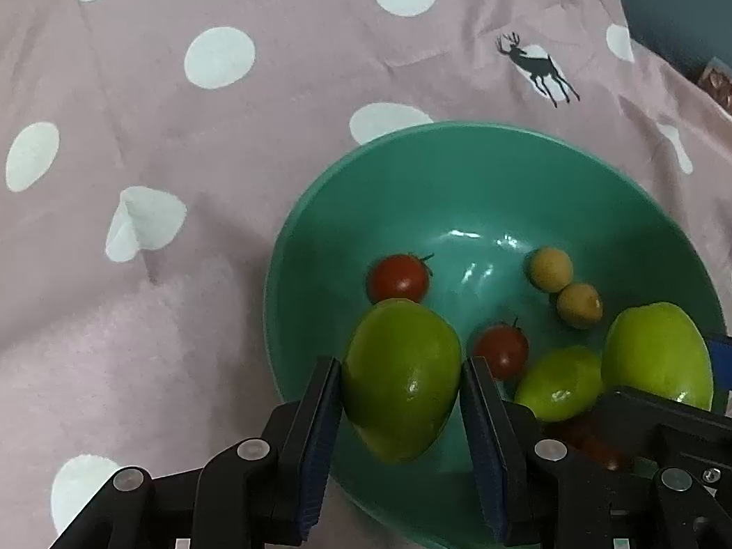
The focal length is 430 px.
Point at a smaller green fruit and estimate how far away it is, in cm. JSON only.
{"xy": [561, 383], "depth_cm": 18.9}
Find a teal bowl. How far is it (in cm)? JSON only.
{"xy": [296, 228], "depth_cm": 17.0}
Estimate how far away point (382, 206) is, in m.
0.23
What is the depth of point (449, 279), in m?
0.25
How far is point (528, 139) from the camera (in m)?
0.23
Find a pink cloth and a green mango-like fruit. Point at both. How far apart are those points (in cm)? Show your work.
Pink cloth: pixel (164, 75), depth ≈ 32.9 cm
Green mango-like fruit: pixel (400, 389), depth ≈ 10.5 cm
Gap in the image plane ≈ 30.1 cm
Depth gap = 32.9 − 10.5 = 22.4 cm
Straight-line distance = √(gap in the image plane² + depth gap²) = √(30.1² + 22.4²) = 37.5 cm
